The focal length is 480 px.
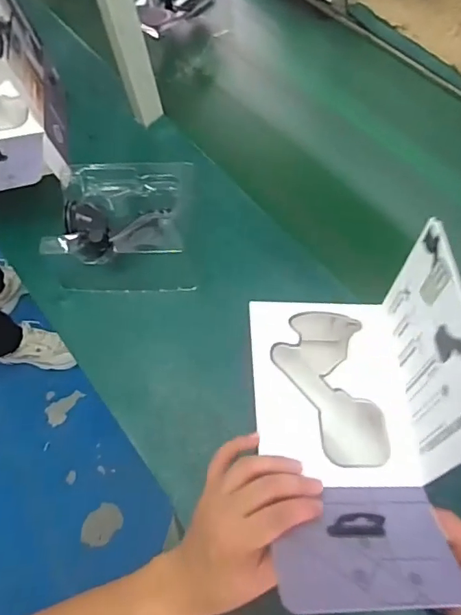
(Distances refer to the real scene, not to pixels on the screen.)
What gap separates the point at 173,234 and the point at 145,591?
43.8cm

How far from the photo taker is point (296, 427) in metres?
0.453

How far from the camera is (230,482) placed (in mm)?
406

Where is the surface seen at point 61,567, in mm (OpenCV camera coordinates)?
(-412, 638, 1194)

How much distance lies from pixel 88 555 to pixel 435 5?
4.718ft

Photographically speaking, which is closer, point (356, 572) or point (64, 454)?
point (356, 572)

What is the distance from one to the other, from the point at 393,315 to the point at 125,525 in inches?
39.45

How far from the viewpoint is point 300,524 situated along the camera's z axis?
381 millimetres

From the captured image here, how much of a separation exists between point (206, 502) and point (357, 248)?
496mm

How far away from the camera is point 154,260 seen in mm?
691

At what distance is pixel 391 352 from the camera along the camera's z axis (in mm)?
494

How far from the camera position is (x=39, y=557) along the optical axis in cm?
121.3

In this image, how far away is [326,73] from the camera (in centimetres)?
103.4

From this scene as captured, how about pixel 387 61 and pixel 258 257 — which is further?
pixel 387 61

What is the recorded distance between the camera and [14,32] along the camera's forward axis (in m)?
0.689

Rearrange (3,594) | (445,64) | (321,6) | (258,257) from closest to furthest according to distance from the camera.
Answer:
(258,257) → (445,64) → (321,6) → (3,594)

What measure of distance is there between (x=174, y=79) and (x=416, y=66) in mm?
437

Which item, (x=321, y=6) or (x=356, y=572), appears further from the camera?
(x=321, y=6)

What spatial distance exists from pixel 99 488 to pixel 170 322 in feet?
2.671

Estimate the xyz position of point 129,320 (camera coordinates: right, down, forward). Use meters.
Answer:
(-0.133, 0.017, 0.646)

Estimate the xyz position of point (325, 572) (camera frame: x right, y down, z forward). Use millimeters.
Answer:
(71, 197, 357)

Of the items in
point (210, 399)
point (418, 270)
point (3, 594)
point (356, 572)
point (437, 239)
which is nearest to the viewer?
point (356, 572)

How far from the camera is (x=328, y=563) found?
0.363 m
